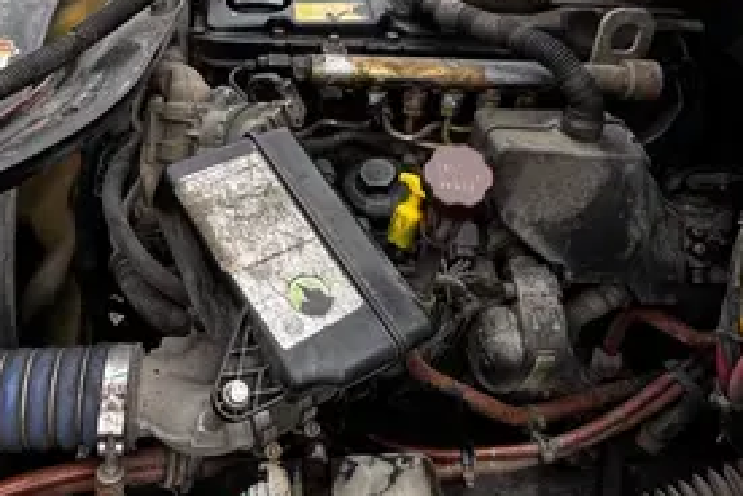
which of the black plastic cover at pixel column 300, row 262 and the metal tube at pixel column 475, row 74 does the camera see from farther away The metal tube.
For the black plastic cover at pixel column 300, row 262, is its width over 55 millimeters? Yes.
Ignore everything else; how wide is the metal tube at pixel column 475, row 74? 3.2 centimeters.
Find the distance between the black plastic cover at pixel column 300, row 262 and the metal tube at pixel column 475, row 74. 35.0 centimeters.
